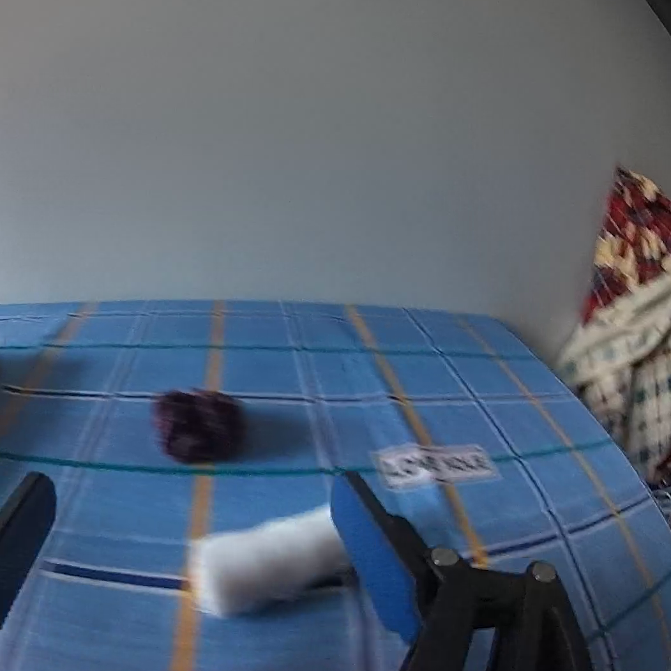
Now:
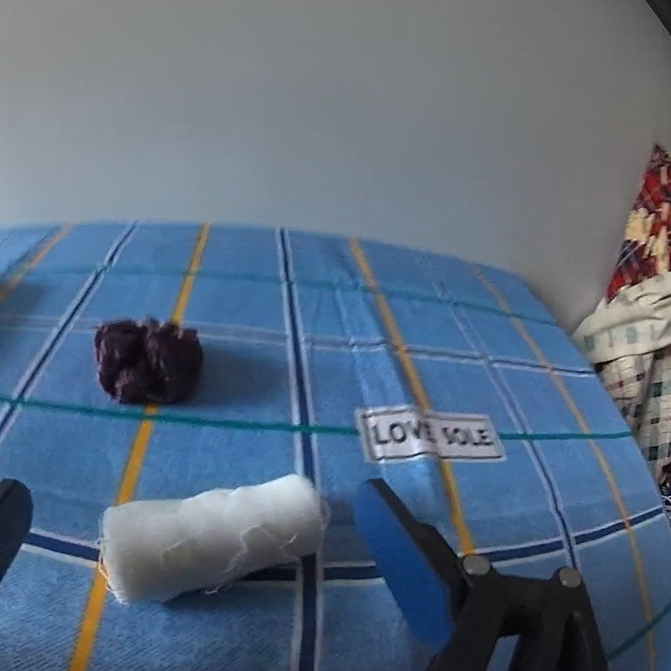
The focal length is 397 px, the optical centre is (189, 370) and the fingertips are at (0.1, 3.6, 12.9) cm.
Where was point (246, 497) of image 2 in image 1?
[305, 524]
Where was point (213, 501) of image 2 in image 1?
[280, 527]
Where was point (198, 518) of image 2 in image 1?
[273, 540]
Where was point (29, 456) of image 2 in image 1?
[108, 511]
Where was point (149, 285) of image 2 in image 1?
[180, 357]
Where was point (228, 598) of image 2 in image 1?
[299, 606]
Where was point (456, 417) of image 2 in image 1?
[455, 449]
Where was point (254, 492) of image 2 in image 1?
[309, 520]
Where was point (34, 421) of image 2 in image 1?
[105, 481]
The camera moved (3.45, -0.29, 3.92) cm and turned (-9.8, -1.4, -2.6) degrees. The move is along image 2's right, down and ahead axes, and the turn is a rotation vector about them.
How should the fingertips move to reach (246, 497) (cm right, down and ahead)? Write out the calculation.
Same point in image 1: (305, 524)
Lens distortion: too large to triangulate
Depth ≈ 13.2 cm
Right of the camera ≈ 2.0 cm
Down from the camera ≈ 4.4 cm
From the fingertips = (right, down, depth) - fingertips = (2.0, 4.4, 13.2) - (0.1, 3.6, 12.9) = (1.9, 0.8, 0.3) cm
Is that point where the fingertips would close? yes
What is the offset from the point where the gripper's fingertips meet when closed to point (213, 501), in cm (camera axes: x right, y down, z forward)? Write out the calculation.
Same point in image 1: (280, 527)
Lens distortion: too large to triangulate
Depth ≈ 13.1 cm
Right of the camera ≈ 0.8 cm
Down from the camera ≈ 4.5 cm
From the fingertips = (right, down, depth) - fingertips = (0.8, 4.5, 13.1) - (0.1, 3.6, 12.9) = (0.7, 0.9, 0.2) cm
Is that point where the fingertips would close? yes
